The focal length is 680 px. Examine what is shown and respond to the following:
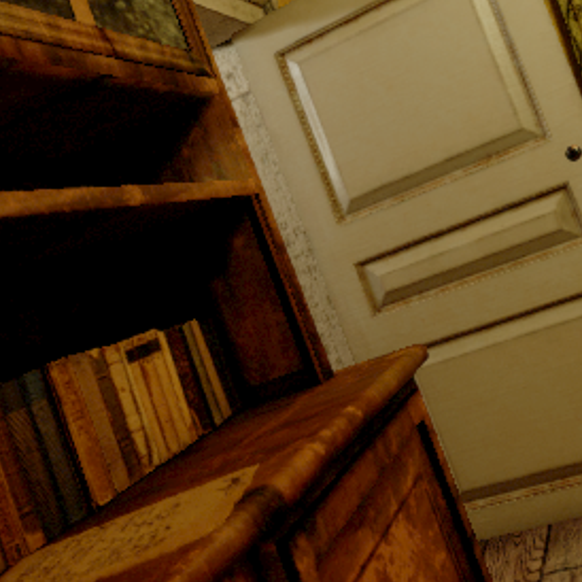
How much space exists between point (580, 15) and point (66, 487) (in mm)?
2669

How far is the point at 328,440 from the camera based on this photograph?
0.88 metres

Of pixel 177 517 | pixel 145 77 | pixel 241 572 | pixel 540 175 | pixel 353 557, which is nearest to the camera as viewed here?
pixel 241 572

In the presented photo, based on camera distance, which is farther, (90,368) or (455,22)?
(455,22)

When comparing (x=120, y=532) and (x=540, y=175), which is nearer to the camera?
(x=120, y=532)

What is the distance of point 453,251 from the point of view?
7.70 feet

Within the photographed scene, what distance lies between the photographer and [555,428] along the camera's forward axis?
2.30 m

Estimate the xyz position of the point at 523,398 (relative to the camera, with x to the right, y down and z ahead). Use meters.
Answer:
(0.83, 0.37, 2.33)

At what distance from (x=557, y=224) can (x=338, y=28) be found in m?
1.06

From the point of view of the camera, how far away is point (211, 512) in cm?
74

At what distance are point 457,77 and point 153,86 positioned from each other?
4.66 feet

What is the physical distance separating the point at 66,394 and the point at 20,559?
21 cm

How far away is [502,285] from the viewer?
7.52 ft

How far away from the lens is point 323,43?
2436mm

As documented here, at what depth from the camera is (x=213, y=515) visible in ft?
2.39

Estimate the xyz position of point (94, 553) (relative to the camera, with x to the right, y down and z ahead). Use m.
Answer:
(-0.19, 0.26, 0.78)

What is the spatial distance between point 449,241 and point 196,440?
1411 mm

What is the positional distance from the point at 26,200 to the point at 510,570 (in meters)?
2.06

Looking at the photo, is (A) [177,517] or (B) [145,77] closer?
(A) [177,517]

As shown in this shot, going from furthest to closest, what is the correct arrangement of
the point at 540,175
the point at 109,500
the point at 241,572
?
1. the point at 540,175
2. the point at 109,500
3. the point at 241,572

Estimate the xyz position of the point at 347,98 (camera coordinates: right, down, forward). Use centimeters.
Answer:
(22, -71, 242)

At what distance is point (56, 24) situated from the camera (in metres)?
0.95

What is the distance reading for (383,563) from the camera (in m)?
0.96
